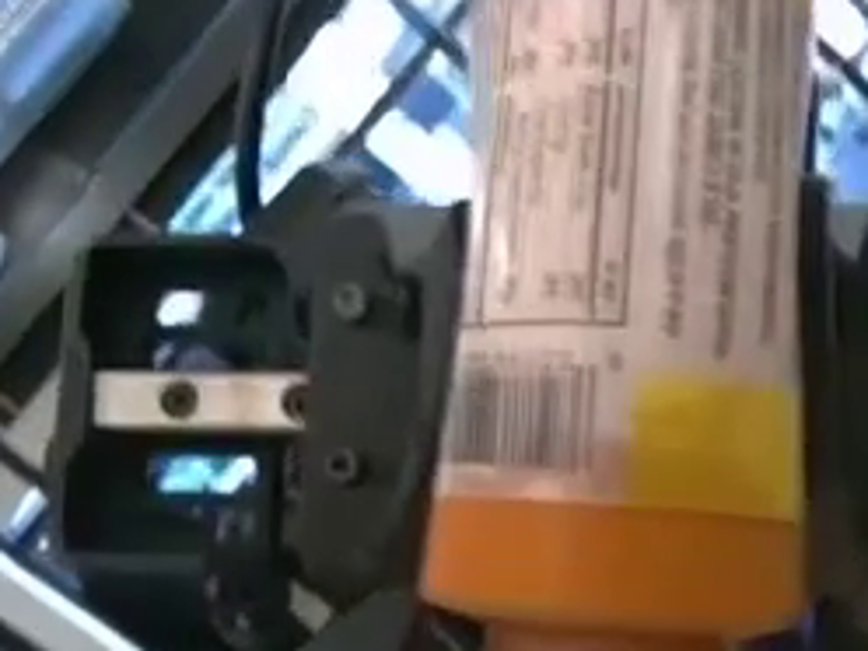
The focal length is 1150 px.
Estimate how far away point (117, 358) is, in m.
0.195
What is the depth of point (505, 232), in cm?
10.7
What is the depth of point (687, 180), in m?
0.104
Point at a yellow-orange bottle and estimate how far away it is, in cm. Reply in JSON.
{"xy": [621, 474], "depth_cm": 10.0}
